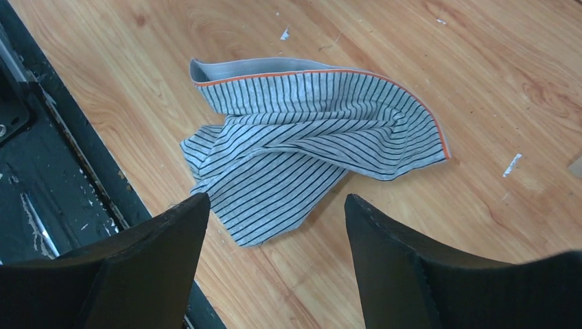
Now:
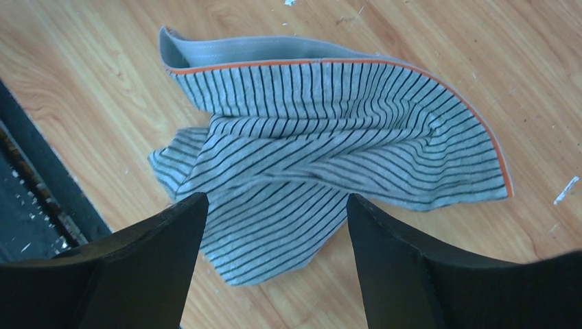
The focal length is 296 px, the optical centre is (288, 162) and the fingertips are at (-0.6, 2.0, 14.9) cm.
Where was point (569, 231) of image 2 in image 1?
[519, 198]
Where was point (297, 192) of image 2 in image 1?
[288, 162]
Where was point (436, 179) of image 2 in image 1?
[399, 157]
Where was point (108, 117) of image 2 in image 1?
[151, 126]
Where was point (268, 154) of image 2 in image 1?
[265, 135]
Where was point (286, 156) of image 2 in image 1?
[278, 136]
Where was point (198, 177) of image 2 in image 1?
[215, 154]
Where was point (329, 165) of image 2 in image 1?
[309, 141]
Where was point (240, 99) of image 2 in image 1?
[246, 102]
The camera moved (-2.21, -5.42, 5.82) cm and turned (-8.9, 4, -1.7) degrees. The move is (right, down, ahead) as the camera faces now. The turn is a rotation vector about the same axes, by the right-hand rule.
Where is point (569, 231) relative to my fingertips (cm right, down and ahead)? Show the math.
In image 1: (519, 198)
Lens distortion: small
With the camera's turn undone = (519, 198) rotated by (8.9, -4, 1.7) degrees = (485, 157)
Parallax in x = 485 - 569 = -84 px
Pixels from centre = 485 - 288 = 197 px
Depth = (focal length * move right - pixels from centre * move ahead) / parallax = (296 * (-2.21) - 197 * 5.82) / (-84) = (-654.16 - 1146.54) / (-84) = -1800.7 / (-84) = 21.4 cm
Right of the camera ≈ 20.6 cm
Down from the camera ≈ 5.0 cm
From the fingertips = (right, down, depth) - fingertips = (20.6, 5.0, 21.4) - (-0.6, 2.0, 14.9) = (21.2, 3.0, 6.5) cm
Between the fingers? no
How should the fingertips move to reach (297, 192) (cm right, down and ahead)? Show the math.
In image 1: (288, 162)
Lens distortion: small
With the camera's turn undone = (288, 162) rotated by (8.9, -4, 1.7) degrees = (268, 115)
Parallax in y = 115 - 192 = -77 px
Pixels from centre = 115 - 162 = -47 px
Depth = (focal length * move down - pixels from centre * move ahead) / parallax = (296 * (-5.42) - (-47) * 5.82) / (-77) = (-1604.32 - (-273.54)) / (-77) = -1330.78 / (-77) = 17.3 cm
Right of the camera = (x - centre x) * depth / focal length = (297 - 288) * 17.3 / 296 = 0.5 cm
Down from the camera = (y - centre y) * depth / focal length = (192 - 162) * 17.3 / 296 = 1.8 cm
From the fingertips = (right, down, depth) - fingertips = (0.5, 1.8, 17.3) - (-0.6, 2.0, 14.9) = (1.1, -0.2, 2.4) cm
Between the fingers? no
